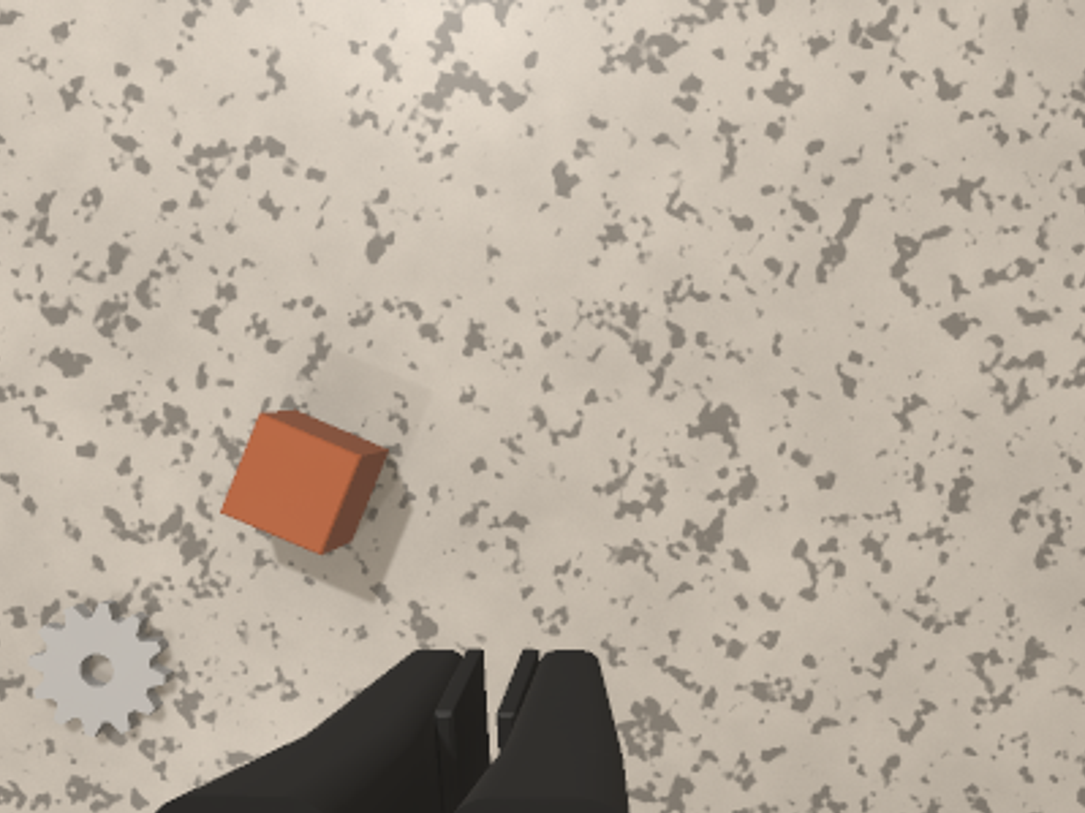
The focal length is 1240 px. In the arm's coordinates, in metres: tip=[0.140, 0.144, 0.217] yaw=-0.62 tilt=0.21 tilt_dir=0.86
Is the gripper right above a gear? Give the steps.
Gear: at (77, 675)
Where the gripper would land: (648, 486)
Gap right in the image ≈ -0.209 m
Gap up in the image ≈ -0.069 m
Image right, in the arm's axes = (cos(yaw), sin(yaw)) = (cos(-0.62), sin(-0.62)) = (0.814, -0.581)
Image up, in the arm's axes = (-sin(yaw), cos(yaw)) = (0.581, 0.814)
Move = gap right × image right + gap up × image up = -0.209 × (0.814, -0.581) + (-0.069) × (0.581, 0.814) = (-0.210, 0.065) m
Goal = tip + move = (0.140, 0.144) + (-0.210, 0.065) = (-0.070, 0.209) m
Distance to move = √((-0.210)² + 0.065²) = 0.220 m
Lined up (within 0.02 m)? 0.220 ≥ 0.02, so no
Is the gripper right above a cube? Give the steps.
Cube: at (303, 479)
Where the gripper would land: (648, 486)
Gap right in the image ≈ -0.114 m
Gap up in the image ≈ 0.005 m
Image right, in the arm's axes = (cos(yaw), sin(yaw)) = (cos(-0.62), sin(-0.62)) = (0.814, -0.581)
Image up, in the arm's axes = (-sin(yaw), cos(yaw)) = (0.581, 0.814)
Move = gap right × image right + gap up × image up = -0.114 × (0.814, -0.581) + 0.005 × (0.581, 0.814) = (-0.090, 0.070) m
Goal = tip + move = (0.140, 0.144) + (-0.090, 0.070) = (0.050, 0.214) m
Distance to move = √((-0.090)² + 0.070²) = 0.114 m
Lined up (within 0.02 m)? 0.114 ≥ 0.02, so no
